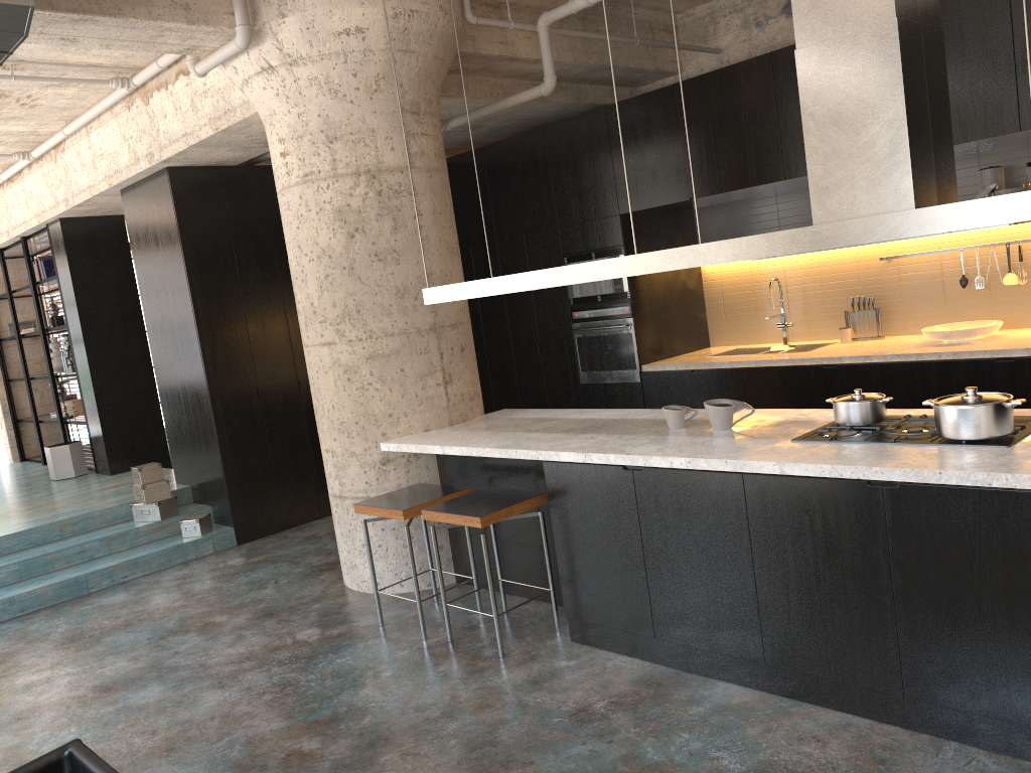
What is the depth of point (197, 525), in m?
7.047
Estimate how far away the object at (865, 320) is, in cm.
673.0
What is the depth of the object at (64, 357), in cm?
1060.5
